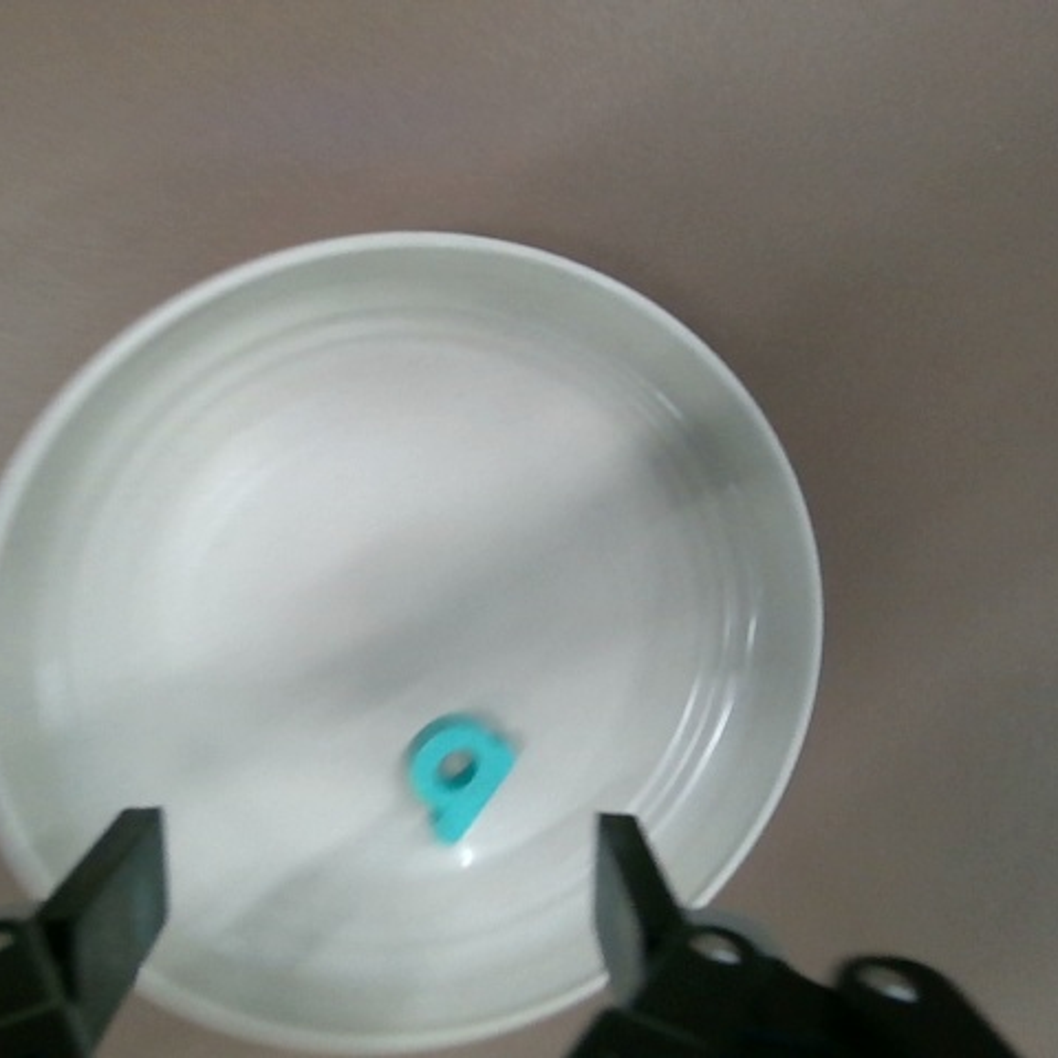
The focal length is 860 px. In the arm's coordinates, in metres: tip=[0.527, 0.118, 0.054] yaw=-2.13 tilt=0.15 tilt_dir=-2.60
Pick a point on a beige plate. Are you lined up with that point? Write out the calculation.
Beige plate: at (349, 508)
Going straight down, the gripper lands at: (367, 726)
Offset right in the image ≈ -0.003 m
Offset up in the image ≈ 0.057 m
Image right, in the arm's axes = (cos(yaw), sin(yaw)) = (cos(-2.13), sin(-2.13)) = (-0.531, -0.848)
Image up, in the arm's axes = (-sin(yaw), cos(yaw)) = (0.848, -0.531)
Move = offset right × image right + offset up × image up = -0.003 × (-0.531, -0.848) + 0.057 × (0.848, -0.531) = (0.050, -0.028) m
Target = tip + move = (0.527, 0.118) + (0.050, -0.028) = (0.577, 0.090) m
Length of the move = √(0.050² + (-0.028)²) = 0.057 m
Lined up (within 0.02 m)? 0.057 ≥ 0.02, so no
